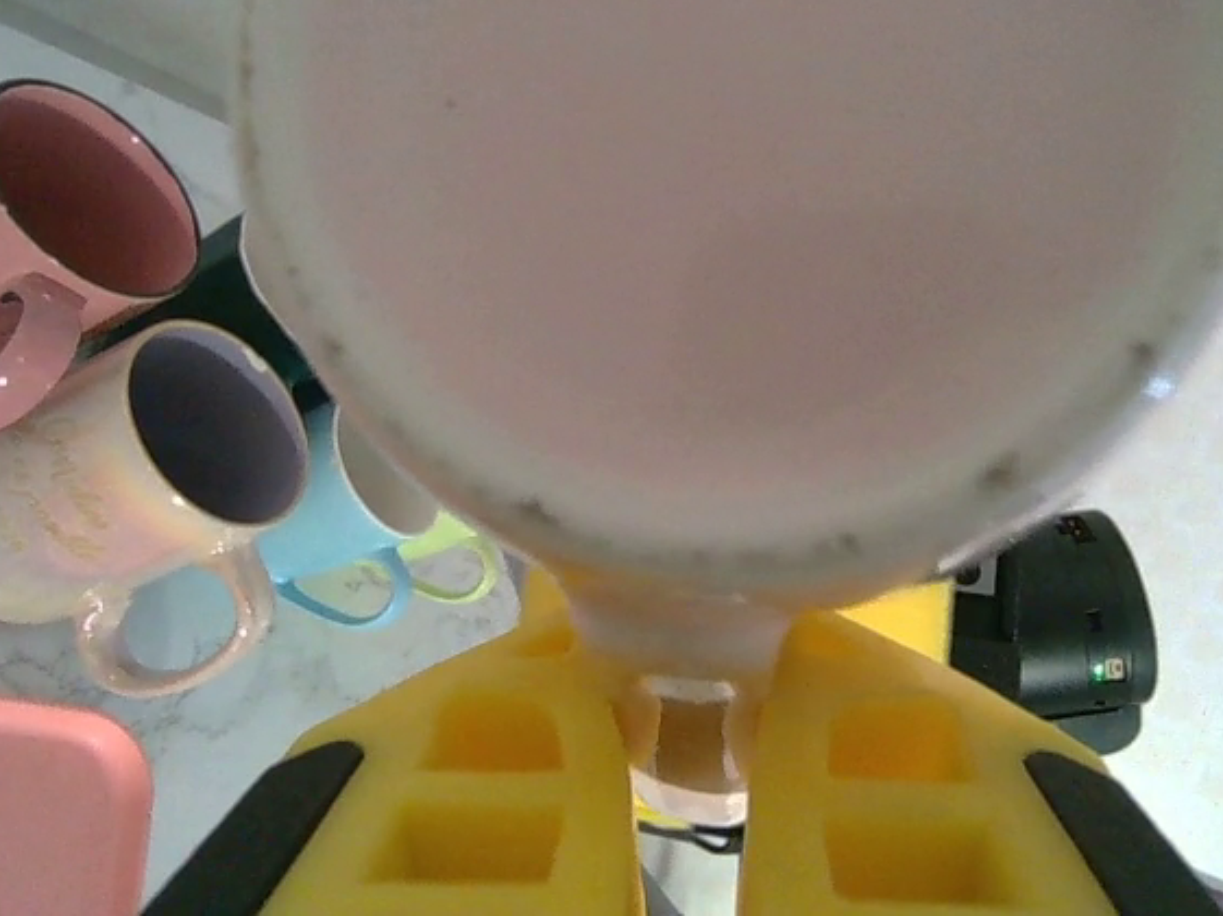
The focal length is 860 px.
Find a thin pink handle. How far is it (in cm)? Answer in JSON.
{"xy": [29, 365], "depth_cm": 27.3}
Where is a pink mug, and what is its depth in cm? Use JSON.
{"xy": [92, 223], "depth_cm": 34.3}
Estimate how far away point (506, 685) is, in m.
0.073
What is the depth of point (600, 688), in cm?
7.3
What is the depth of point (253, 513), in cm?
33.5
